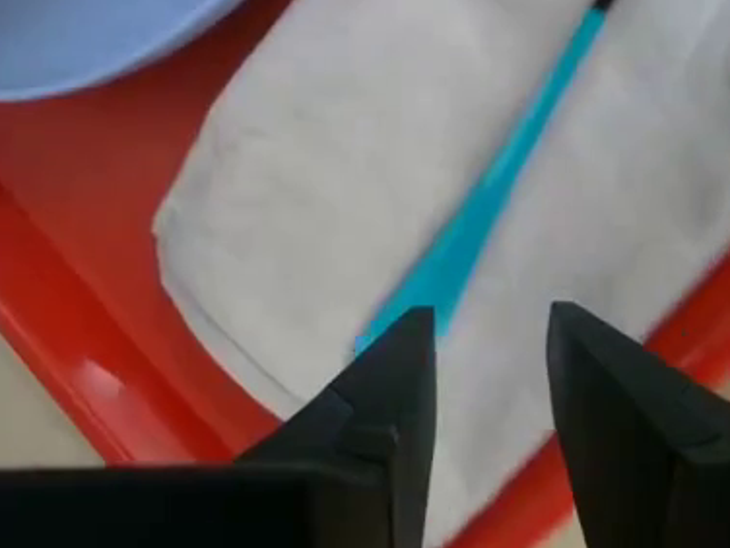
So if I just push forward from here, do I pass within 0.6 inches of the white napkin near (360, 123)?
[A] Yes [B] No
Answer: [B]
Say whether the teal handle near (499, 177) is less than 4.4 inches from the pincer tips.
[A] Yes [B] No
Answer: [A]
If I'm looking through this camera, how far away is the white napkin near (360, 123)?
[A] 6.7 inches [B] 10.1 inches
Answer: [A]
